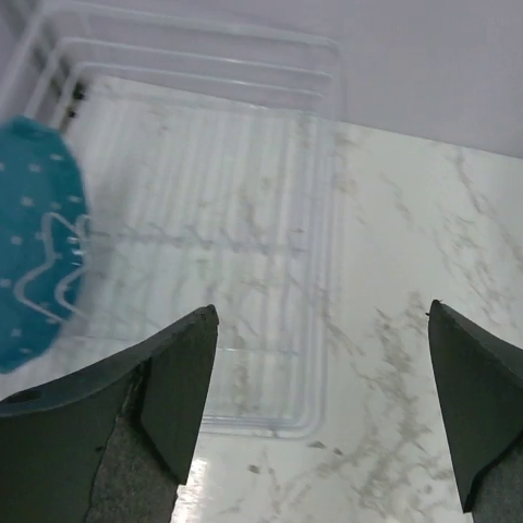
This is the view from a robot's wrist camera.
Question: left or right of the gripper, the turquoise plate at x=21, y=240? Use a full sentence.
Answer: In this image, the turquoise plate at x=21, y=240 sits on the gripper's left.

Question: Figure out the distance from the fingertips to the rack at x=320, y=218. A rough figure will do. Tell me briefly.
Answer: Distance from the fingertips to the rack at x=320, y=218: 36 cm.

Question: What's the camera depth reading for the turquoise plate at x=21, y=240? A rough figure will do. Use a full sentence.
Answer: Relative to the camera, the turquoise plate at x=21, y=240 sits at a depth of 34 cm.

